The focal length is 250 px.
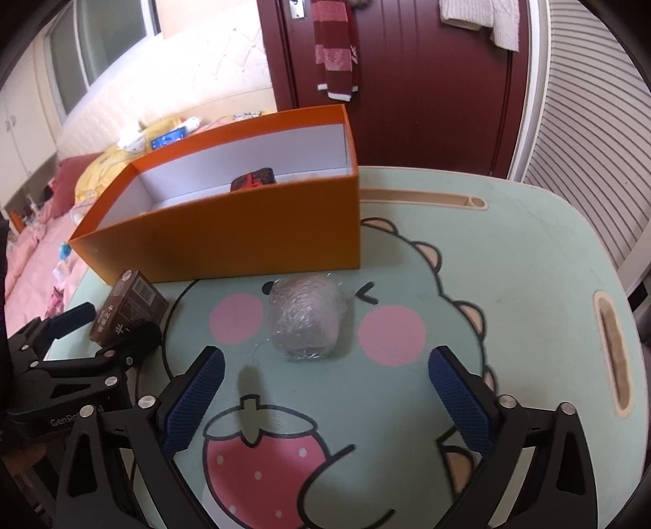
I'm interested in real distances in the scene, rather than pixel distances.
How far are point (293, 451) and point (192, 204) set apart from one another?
0.424 feet

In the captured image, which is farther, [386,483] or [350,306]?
[350,306]

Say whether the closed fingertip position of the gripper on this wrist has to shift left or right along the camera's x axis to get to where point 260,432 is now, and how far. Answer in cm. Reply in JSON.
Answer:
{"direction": "left", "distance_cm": 3.2}

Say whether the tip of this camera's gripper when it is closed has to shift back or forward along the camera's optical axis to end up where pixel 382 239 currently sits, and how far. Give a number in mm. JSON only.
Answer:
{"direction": "forward", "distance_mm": 39}

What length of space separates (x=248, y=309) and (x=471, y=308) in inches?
5.22

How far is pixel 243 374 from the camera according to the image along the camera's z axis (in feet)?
0.40

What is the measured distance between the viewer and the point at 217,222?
0.12 m

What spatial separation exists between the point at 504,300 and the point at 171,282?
0.23m

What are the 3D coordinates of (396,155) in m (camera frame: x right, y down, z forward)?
(0.238, -0.406, 0.744)

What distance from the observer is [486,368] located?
10.4 centimetres

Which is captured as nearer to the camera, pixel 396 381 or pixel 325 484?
pixel 325 484

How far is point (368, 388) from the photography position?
0.11m

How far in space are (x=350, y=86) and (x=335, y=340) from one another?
0.68 meters

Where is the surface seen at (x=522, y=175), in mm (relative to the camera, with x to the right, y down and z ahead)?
(657, -338, 589)

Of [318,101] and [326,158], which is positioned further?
[318,101]

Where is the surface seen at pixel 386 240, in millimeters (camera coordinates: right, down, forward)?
(42, -25, 168)

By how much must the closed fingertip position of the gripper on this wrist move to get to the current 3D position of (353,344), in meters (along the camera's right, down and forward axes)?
(0.013, -0.002, -0.004)

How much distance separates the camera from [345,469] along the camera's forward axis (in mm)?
86

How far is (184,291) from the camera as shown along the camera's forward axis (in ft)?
0.53

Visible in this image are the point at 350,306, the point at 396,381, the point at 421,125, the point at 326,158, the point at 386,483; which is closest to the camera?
the point at 386,483

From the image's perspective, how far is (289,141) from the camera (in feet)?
0.64

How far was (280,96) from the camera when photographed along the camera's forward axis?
0.64 meters

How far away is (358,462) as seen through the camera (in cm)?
8.8

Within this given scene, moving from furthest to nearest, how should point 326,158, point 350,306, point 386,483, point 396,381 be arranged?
point 326,158, point 350,306, point 396,381, point 386,483

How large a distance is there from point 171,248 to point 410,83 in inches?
30.03

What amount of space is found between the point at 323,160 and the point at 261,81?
2.257ft

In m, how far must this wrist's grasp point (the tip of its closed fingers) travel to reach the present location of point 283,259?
0.06
